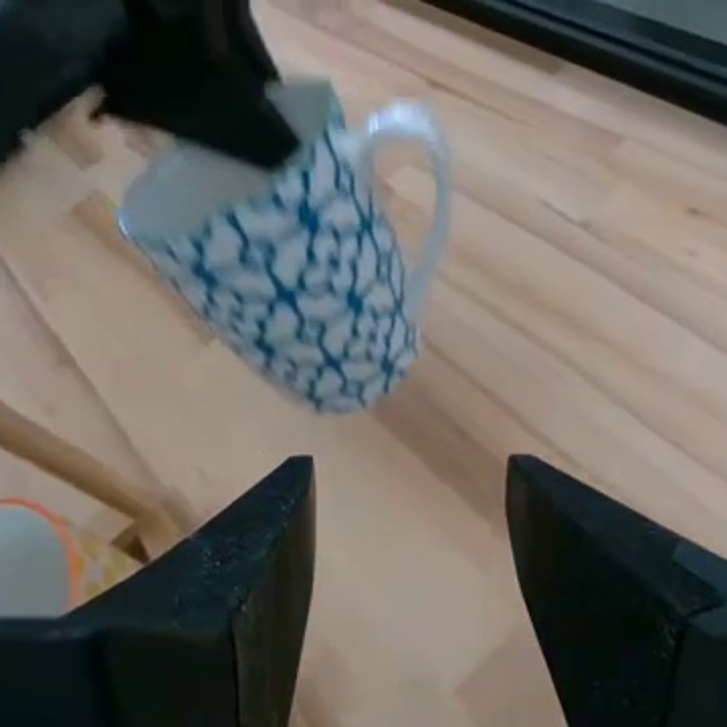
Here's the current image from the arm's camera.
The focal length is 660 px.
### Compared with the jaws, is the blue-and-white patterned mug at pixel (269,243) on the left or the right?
left

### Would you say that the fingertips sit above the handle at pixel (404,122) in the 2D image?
no

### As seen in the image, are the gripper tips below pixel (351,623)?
no

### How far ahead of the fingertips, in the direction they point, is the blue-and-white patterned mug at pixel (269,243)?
10.2 cm

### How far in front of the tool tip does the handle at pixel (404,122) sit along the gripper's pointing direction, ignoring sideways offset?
13.1 cm

